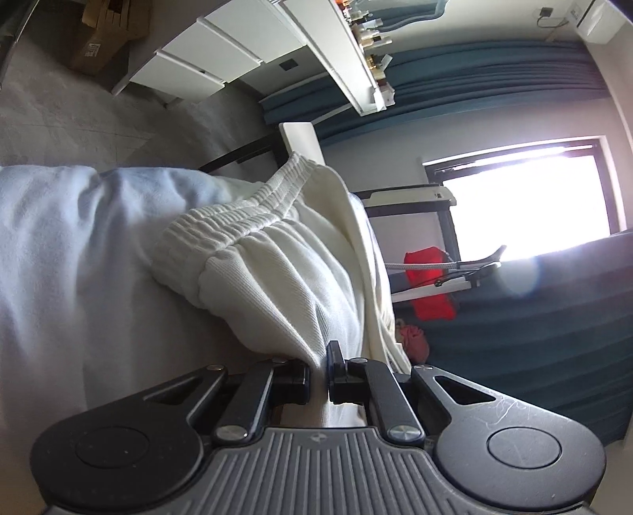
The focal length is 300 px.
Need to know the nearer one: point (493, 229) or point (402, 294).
point (402, 294)

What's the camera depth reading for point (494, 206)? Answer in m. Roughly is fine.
1.7 meters

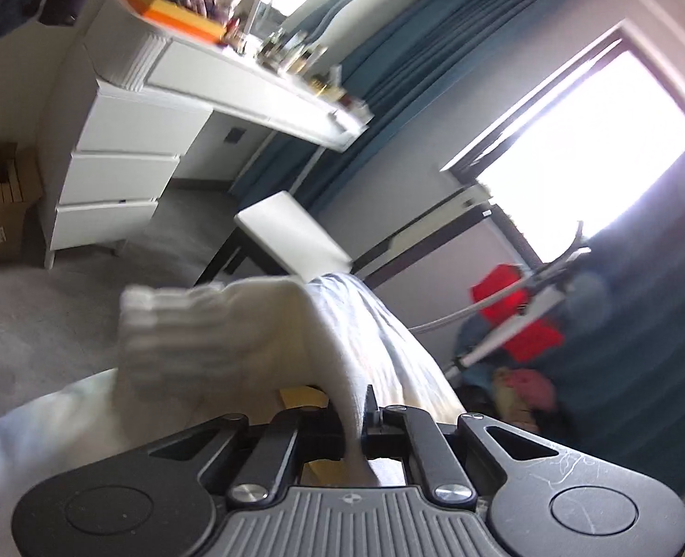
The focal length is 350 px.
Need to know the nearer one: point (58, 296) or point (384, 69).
point (58, 296)

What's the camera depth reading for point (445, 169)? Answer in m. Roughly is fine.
1.6 meters

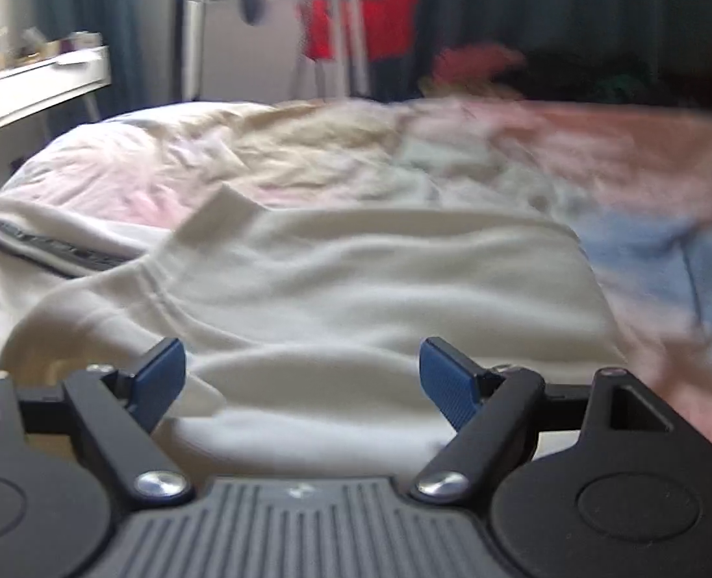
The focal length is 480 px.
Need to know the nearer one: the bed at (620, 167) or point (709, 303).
point (709, 303)

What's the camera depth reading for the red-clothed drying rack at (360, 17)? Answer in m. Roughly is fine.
1.1 meters

